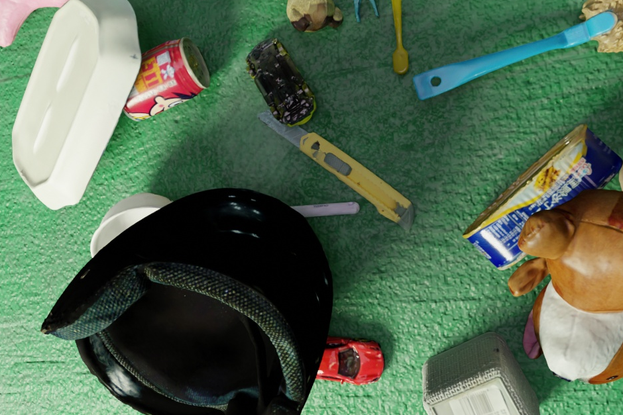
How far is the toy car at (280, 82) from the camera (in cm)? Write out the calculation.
Edge pixels: (256, 44), (305, 123)
True size ≈ 10.0 cm
Apparent size = √((305 - 256)² + (123 - 44)²) = 93 px
Focal length ≈ 610 px
Distance = focal length · true size / apparent size = 610 · 10.0 / 93 = 65.6 cm
